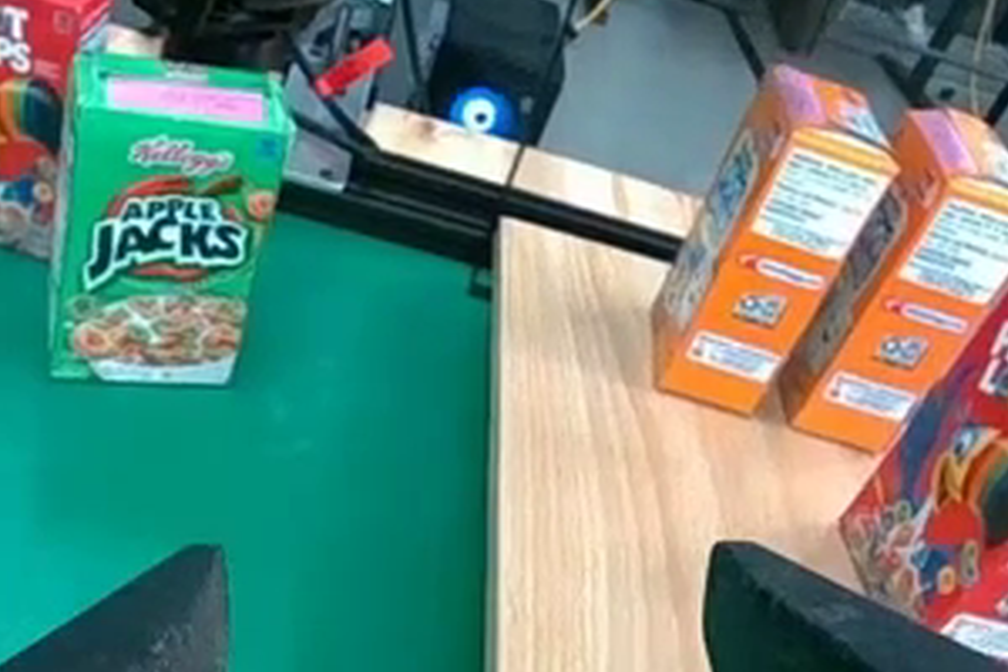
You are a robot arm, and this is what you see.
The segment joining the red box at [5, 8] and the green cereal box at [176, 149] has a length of 113 millimetres.
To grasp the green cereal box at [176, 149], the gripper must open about 72 millimetres.
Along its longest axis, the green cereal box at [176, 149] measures 126 millimetres.
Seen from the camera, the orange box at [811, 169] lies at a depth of 393 millimetres.
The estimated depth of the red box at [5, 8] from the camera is 429 millimetres.
